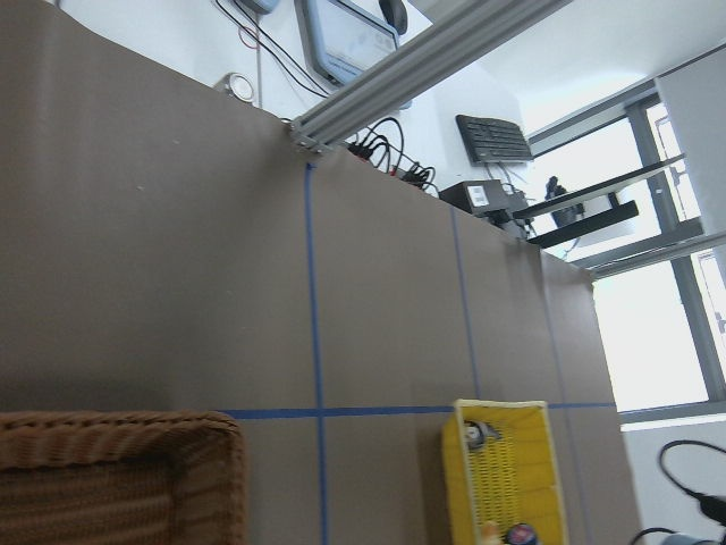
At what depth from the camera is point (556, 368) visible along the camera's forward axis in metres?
1.171

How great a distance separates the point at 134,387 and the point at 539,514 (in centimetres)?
74.6

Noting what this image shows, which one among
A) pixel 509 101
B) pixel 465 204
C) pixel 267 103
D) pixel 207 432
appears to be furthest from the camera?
pixel 509 101

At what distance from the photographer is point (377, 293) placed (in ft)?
2.568

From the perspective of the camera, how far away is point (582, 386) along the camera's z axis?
4.098ft

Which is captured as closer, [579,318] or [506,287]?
[506,287]

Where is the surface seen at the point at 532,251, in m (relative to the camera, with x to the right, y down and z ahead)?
(0.407, -0.056, 1.264)

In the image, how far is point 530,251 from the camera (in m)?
1.253

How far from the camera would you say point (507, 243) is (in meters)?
1.176

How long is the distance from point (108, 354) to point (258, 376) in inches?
6.46

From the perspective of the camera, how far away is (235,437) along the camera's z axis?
0.472 metres

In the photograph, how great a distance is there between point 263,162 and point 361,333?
0.264 meters

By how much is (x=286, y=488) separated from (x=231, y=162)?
38.6 cm

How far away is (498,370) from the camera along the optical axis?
983 millimetres

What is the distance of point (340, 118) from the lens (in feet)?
2.308

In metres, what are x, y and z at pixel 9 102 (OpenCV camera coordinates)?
(-0.319, -0.155, 0.473)

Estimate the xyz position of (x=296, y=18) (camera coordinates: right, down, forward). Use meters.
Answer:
(-0.117, -0.452, 0.930)

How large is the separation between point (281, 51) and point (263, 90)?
108 mm

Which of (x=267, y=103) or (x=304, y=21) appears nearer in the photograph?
(x=267, y=103)

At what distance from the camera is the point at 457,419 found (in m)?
0.774

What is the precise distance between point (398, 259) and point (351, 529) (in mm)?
405

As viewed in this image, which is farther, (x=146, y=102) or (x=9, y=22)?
(x=146, y=102)

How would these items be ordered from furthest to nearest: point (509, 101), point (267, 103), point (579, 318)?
point (509, 101) > point (579, 318) > point (267, 103)
